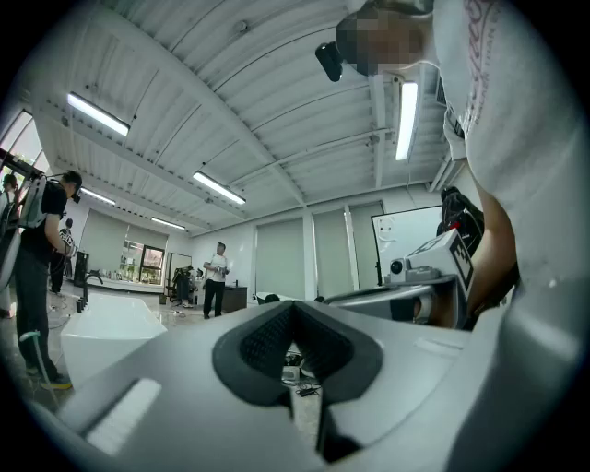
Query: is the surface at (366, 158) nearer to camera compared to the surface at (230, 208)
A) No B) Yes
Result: B) Yes
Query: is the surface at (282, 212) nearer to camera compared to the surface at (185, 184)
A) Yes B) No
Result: B) No
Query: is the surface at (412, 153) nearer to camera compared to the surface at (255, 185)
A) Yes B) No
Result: A) Yes
